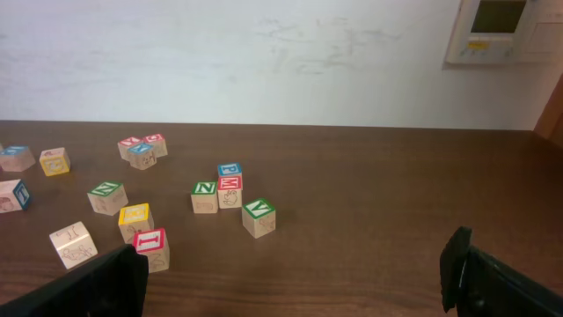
In this picture, how far from the camera is the spot at pixel (355, 256)?
[1] 9.4 cm
[2] 31.3 cm
[3] 14.1 cm
[4] 21.0 cm
2
In this picture, how far from the camera is the spot at pixel (54, 44)?
[1] 54.5 cm
[2] 92.4 cm
1
In this picture, how far from the camera is the spot at pixel (260, 55)?
[1] 15.2 cm
[2] 56.1 cm
[3] 7.9 cm
[4] 29.2 cm
2
In this picture, how far from the camera is the spot at pixel (160, 184)?
[1] 90.6 cm
[2] 42.7 cm
[3] 62.2 cm
2
In this picture, how far from the camera is the spot at pixel (481, 229)?
[1] 35.8 cm
[2] 57.6 cm
1
In this picture, how far from the camera is the spot at pixel (106, 27)?
[1] 53.0 cm
[2] 113.1 cm
[3] 241.1 cm
[4] 514.3 cm
1
Between the spot at pixel (160, 184) and the spot at pixel (260, 55), how far is it?
[1] 21.6 cm
[2] 15.0 cm
[3] 30.9 cm
3
